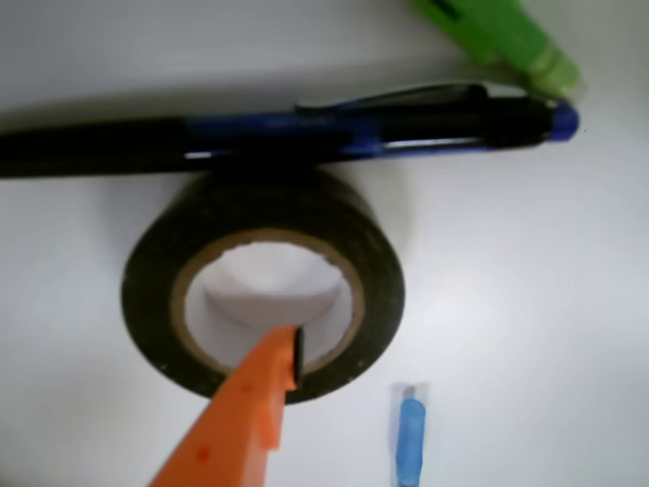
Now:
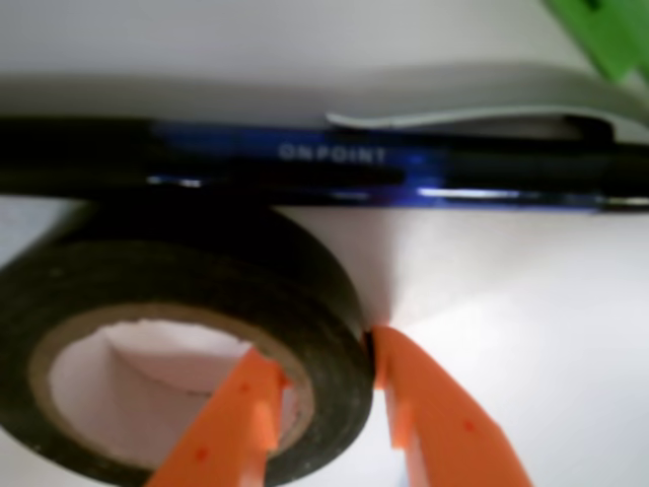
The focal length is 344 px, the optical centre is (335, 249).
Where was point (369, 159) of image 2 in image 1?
[326, 126]
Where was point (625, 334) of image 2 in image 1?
[545, 254]
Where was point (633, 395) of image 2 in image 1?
[571, 312]
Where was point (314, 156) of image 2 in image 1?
[289, 128]
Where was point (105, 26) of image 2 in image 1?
[151, 56]
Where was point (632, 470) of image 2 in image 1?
[598, 394]
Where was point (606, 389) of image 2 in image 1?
[546, 307]
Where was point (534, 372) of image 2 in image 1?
[481, 294]
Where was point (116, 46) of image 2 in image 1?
[157, 68]
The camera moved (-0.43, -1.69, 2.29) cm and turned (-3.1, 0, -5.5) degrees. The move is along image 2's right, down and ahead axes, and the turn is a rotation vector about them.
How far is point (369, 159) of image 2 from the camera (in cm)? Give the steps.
Match in image 1: (326, 126)
Lens distortion: small
Corrected for the turn = (326, 126) rotated by (3.1, 0, 5.5) degrees = (339, 104)
Shift in y = 104 − 159 = -55 px
Pixels from centre = 104 − 249 = -145 px
Depth = (focal length × move down − pixels from centre × move ahead) / shift = (344 × (-1.69) − (-145) × 2.29) / (-55) = (-581.36 − (-332.05)) / (-55) = -249.31 / (-55) = 4.5 cm
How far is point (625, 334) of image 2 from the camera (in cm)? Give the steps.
Match in image 1: (545, 254)
Lens distortion: small
Corrected for the turn = (545, 254) rotated by (3.1, 0, 5.5) degrees = (544, 256)
Shift in x = 544 − 625 = -81 px
Pixels from centre = 544 − 335 = 209 px
Depth = (focal length × move right − pixels from centre × move ahead) / shift = (344 × (-0.43) − 209 × 2.29) / (-81) = (-147.92 − 478.61) / (-81) = -626.53 / (-81) = 7.7 cm
